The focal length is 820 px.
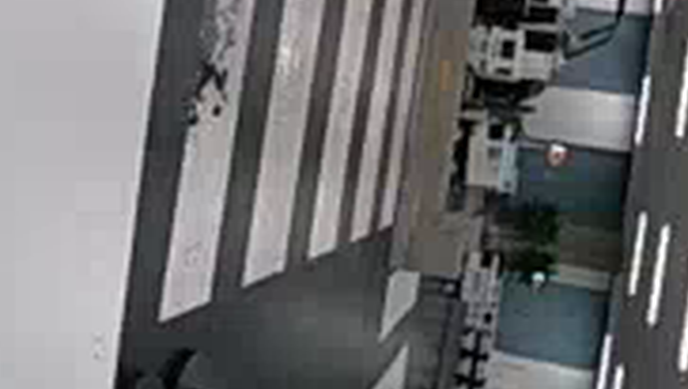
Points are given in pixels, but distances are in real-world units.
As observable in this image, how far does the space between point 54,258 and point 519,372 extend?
13.39 metres

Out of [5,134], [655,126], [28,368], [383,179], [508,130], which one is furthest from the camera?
[655,126]

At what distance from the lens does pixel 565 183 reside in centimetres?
1321.5

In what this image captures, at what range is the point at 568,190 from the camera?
13.20 meters

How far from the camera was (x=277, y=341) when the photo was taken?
3876 mm

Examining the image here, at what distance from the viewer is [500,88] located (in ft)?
33.08

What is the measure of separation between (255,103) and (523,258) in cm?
1084.5

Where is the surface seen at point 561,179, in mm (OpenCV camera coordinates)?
(3394, -270, 13254)

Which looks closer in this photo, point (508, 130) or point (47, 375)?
point (47, 375)

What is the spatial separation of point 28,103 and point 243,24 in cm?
236.8

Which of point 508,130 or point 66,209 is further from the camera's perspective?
point 508,130

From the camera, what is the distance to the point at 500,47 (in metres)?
8.80

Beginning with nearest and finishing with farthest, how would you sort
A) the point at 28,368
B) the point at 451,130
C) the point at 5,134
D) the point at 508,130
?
the point at 5,134
the point at 28,368
the point at 451,130
the point at 508,130

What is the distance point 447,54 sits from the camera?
7074 mm

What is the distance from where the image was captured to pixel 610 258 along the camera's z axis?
13.08m

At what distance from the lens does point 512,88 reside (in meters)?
10.11

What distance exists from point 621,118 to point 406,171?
24.369 ft

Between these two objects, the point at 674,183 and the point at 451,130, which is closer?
the point at 451,130

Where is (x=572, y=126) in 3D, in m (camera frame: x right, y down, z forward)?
(3.577, -1.102, 13.192)

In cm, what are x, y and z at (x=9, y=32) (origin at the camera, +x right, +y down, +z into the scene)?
(-19.3, -9.4, 45.5)

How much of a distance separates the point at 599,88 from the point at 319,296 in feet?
32.10

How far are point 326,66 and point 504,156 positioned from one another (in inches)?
226.79

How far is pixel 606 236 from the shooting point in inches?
514.39
